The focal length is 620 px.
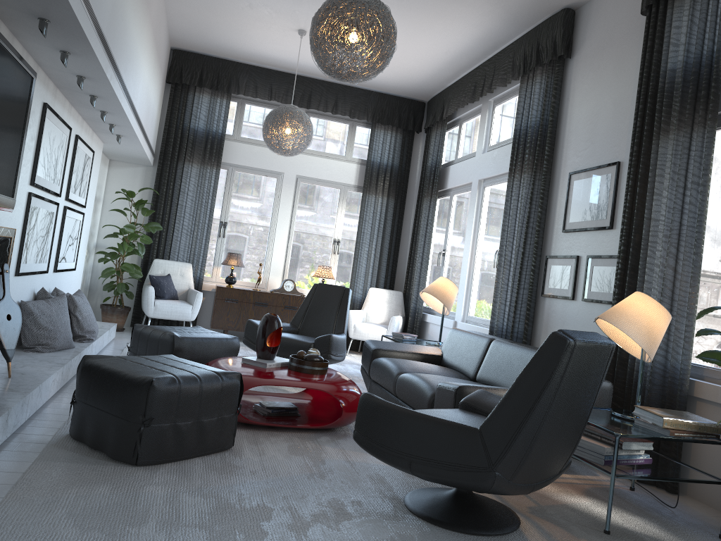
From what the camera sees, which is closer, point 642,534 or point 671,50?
point 642,534

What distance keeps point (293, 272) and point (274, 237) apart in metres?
0.50

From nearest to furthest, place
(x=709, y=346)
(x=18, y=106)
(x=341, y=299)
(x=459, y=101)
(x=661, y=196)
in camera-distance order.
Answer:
(x=18, y=106)
(x=709, y=346)
(x=661, y=196)
(x=341, y=299)
(x=459, y=101)

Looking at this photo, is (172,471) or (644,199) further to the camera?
(644,199)

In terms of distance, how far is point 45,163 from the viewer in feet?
13.3

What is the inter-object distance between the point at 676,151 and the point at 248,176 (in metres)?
5.20

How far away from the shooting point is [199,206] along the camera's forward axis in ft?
24.1

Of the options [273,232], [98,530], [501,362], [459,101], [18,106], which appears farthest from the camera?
[273,232]

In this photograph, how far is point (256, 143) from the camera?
7.68m

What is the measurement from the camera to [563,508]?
2.80 m

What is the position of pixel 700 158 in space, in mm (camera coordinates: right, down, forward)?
(1874, -480, 3434)

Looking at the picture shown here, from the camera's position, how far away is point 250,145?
766cm

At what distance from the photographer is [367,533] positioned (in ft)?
7.26

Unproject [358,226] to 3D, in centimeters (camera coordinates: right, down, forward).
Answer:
(-2, -24, 784)

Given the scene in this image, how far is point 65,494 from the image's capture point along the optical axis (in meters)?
2.22

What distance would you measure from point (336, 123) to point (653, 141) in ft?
15.6

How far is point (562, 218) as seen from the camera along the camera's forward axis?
483cm

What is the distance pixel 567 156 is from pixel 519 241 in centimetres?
79

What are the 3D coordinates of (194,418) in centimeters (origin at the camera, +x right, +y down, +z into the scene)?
(-74, 77, 278)

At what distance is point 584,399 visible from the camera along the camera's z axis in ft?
7.54

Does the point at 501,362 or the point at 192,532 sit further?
the point at 501,362

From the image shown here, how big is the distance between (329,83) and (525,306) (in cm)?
406

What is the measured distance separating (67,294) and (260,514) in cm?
346
